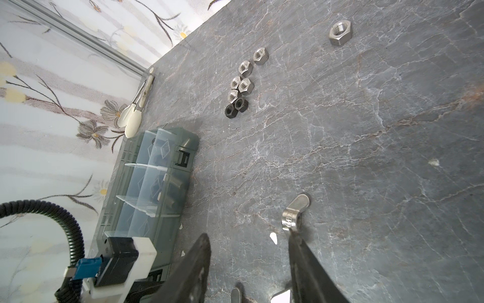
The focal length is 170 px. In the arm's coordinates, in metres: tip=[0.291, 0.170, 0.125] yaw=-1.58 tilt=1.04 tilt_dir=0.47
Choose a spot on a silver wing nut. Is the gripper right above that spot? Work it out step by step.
Silver wing nut: at (294, 212)
Spot straight below the gripper: (315, 233)
Error right in the picture ≈ -0.015 m
Error up in the picture ≈ 0.020 m
Picture right, in the arm's axes = (cos(yaw), sin(yaw)) = (cos(-1.58), sin(-1.58)) = (-0.009, -1.000)
Picture up, in the arm's axes = (-sin(yaw), cos(yaw)) = (1.000, -0.009)
Move = error right × picture right + error up × picture up = -0.015 × (-0.009, -1.000) + 0.020 × (1.000, -0.009) = (0.020, 0.015) m
Goal = tip + move = (0.291, 0.170) + (0.020, 0.015) = (0.311, 0.185) m
Length of the move = √(0.020² + 0.015²) = 0.025 m
Lined up (within 0.02 m)? 0.025 ≥ 0.02, so no
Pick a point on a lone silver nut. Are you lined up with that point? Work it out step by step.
Lone silver nut: at (340, 32)
Spot straight below the gripper: (315, 233)
Error right in the picture ≈ 0.069 m
Error up in the picture ≈ 0.217 m
Picture right, in the arm's axes = (cos(yaw), sin(yaw)) = (cos(-1.58), sin(-1.58)) = (-0.009, -1.000)
Picture up, in the arm's axes = (-sin(yaw), cos(yaw)) = (1.000, -0.009)
Move = error right × picture right + error up × picture up = 0.069 × (-0.009, -1.000) + 0.217 × (1.000, -0.009) = (0.216, -0.071) m
Goal = tip + move = (0.291, 0.170) + (0.216, -0.071) = (0.507, 0.099) m
Length of the move = √(0.216² + (-0.071)²) = 0.227 m
Lined up (within 0.02 m)? 0.227 ≥ 0.02, so no
